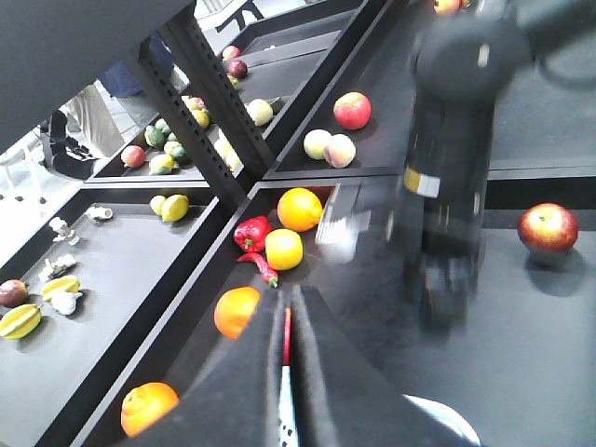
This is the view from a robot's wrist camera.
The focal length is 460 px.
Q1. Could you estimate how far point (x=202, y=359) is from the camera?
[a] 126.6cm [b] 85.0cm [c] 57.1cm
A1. b

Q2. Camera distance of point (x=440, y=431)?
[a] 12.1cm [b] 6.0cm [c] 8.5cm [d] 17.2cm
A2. b

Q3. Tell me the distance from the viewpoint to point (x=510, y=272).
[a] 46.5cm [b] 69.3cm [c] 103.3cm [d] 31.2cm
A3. b

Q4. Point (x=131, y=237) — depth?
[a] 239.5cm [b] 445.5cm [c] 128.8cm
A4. c

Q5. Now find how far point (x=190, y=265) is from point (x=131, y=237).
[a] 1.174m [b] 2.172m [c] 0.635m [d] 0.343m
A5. d

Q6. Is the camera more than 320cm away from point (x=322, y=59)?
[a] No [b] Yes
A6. a

